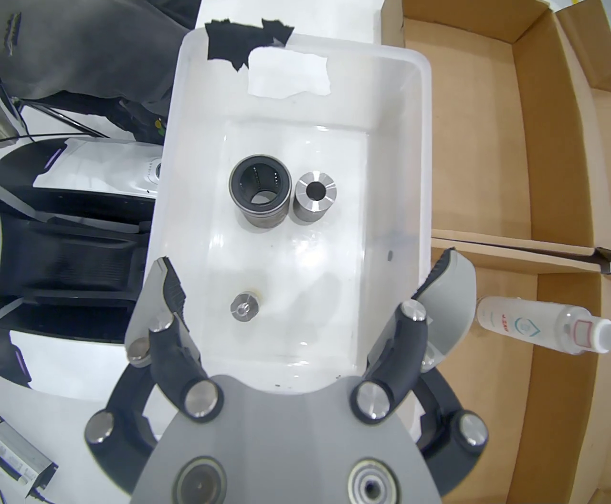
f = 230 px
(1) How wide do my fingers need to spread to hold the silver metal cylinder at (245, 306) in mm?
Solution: 26 millimetres
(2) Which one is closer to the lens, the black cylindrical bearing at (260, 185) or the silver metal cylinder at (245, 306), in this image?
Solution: The silver metal cylinder
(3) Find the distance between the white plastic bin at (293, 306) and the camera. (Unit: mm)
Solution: 248 millimetres
